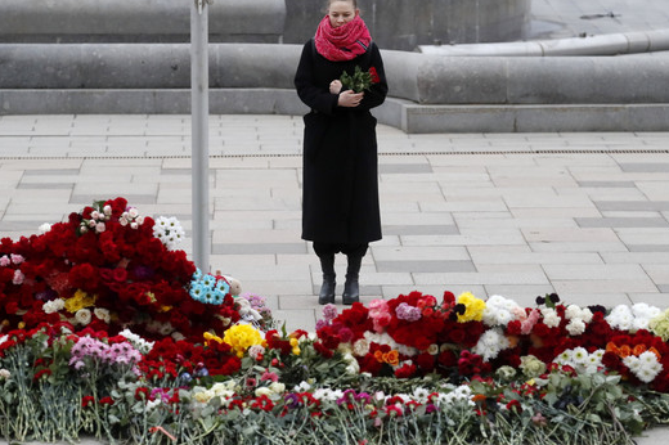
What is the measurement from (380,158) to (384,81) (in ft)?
26.3

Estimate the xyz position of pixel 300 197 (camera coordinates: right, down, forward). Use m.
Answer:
(-0.25, -0.18, 20.40)

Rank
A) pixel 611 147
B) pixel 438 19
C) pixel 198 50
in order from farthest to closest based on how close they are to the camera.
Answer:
pixel 438 19 > pixel 611 147 > pixel 198 50

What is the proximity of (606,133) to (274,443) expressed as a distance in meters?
14.5

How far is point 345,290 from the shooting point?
15.3 m

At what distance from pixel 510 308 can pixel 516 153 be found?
36.4 feet

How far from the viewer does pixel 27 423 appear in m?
11.1

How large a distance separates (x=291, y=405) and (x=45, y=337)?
1122 millimetres

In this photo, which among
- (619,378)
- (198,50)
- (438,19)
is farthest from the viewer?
(438,19)

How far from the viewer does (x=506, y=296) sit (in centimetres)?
1565

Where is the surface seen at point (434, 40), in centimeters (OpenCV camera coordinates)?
(134, -244, 3768)

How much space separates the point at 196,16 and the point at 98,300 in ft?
5.98

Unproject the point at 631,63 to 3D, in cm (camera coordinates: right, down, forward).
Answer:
(266, -143, 2521)

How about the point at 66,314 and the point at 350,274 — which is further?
the point at 350,274

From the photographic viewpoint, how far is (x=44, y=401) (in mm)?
11254

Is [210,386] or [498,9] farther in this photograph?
[498,9]

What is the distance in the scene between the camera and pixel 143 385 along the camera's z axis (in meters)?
11.4

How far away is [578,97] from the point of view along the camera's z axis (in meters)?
25.1

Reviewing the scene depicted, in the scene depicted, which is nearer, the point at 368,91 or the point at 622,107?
the point at 368,91

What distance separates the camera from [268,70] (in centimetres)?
2644

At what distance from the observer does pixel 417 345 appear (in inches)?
479

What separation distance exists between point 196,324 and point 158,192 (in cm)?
774

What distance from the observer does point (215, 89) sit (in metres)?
26.7
